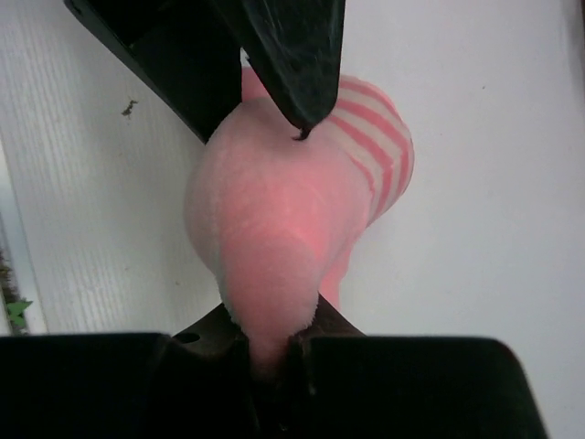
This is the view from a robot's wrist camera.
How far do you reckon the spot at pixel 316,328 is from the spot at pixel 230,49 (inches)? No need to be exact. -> approx. 5 in
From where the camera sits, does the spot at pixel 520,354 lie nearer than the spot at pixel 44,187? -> no
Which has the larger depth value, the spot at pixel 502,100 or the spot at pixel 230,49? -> the spot at pixel 502,100
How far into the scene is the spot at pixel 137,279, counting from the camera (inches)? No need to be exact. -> approx. 9 in
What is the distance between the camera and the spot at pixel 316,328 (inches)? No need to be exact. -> approx. 3 in
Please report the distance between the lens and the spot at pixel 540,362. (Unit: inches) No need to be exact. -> approx. 13 in
